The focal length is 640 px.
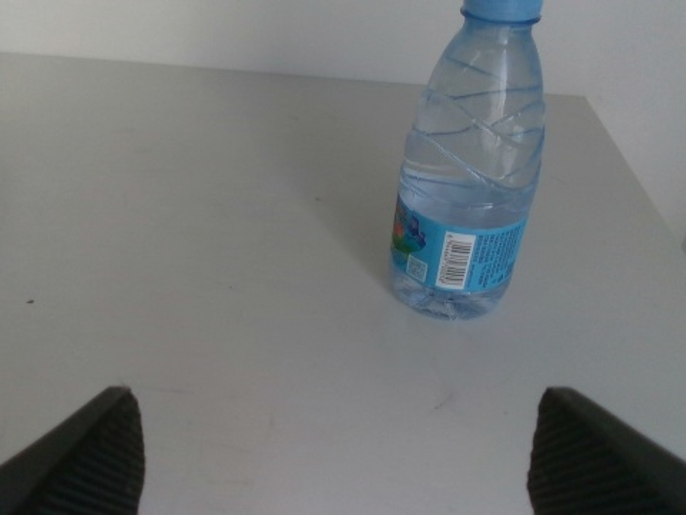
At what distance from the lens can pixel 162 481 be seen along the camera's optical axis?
0.823ft

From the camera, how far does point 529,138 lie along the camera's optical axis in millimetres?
286

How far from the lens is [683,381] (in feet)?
1.06

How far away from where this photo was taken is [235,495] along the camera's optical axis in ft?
0.82

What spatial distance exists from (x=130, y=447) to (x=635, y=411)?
0.26 metres

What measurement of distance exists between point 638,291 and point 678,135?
30.5cm

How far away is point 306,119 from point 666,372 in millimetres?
338

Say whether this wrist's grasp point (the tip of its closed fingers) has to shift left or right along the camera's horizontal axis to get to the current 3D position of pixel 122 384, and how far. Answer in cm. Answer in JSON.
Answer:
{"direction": "left", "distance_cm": 10.0}

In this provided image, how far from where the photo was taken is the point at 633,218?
1.468ft

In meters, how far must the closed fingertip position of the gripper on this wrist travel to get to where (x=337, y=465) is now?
0.16

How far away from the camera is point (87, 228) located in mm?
389

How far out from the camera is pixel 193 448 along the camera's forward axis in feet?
0.87

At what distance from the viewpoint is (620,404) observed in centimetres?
30.7

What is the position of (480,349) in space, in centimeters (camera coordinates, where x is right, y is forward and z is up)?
(6.9, 33.0, -4.6)

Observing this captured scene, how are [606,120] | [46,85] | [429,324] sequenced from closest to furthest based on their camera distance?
[429,324] → [46,85] → [606,120]

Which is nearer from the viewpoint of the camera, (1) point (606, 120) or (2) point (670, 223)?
(1) point (606, 120)

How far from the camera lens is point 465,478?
0.27 metres

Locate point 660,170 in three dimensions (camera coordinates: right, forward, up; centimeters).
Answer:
(30.1, 63.9, 8.2)

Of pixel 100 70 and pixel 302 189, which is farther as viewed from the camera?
pixel 100 70

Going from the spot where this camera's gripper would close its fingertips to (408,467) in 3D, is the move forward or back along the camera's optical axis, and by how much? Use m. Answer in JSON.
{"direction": "forward", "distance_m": 0.149}

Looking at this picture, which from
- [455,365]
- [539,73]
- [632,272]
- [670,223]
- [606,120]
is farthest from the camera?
[670,223]

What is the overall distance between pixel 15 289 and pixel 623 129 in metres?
0.54

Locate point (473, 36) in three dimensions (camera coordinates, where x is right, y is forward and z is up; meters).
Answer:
(0.052, 0.267, 0.089)

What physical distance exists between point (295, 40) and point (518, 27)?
0.38 m

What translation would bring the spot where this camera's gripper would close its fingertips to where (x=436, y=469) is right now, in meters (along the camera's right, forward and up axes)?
(0.039, 0.149, -0.054)

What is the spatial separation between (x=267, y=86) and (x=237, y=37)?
5.4 cm

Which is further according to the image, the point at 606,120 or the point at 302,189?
the point at 606,120
